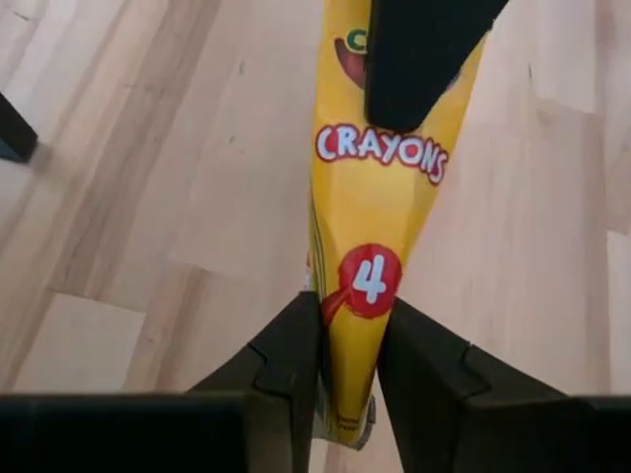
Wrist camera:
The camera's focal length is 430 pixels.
Query: For this image, is the surface at column 364, row 197 less than 2 inches away from the camera? (yes/no)
Result: no
Query: the depth at the box located at column 373, row 210? Tell me briefly.
Result: 3.6 inches from the camera.
Query: Please report the distance between the lens and the surface at column 497, row 344. Answer in a sentence.
Result: I'd estimate 8.4 inches.
Query: How far away does the surface at column 510, row 150 sit from the point where this was shot? Tell me briefly.
Result: Estimated at 10.0 inches.
Query: I want to know how far the surface at column 501, row 162 is from the camera. Answer in a sentence.
Result: The surface at column 501, row 162 sits about 9.8 inches away.
Query: Looking at this photo, what's the depth of the surface at column 176, row 264? Tell me briefly.
Result: Roughly 7.9 inches from the viewpoint.
